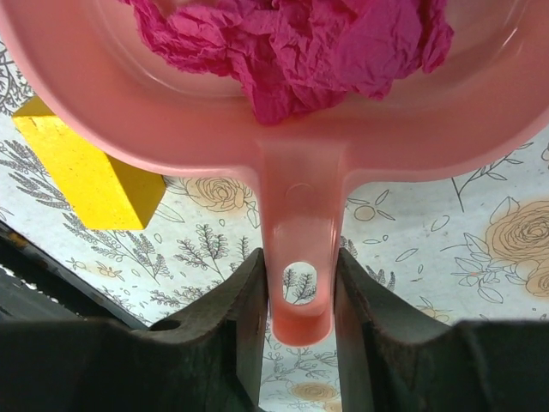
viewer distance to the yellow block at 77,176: 0.13 m
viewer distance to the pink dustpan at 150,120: 0.11 m
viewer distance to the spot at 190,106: 0.12 m
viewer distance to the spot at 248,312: 0.09 m
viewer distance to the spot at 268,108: 0.11 m
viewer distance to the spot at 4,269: 0.22 m
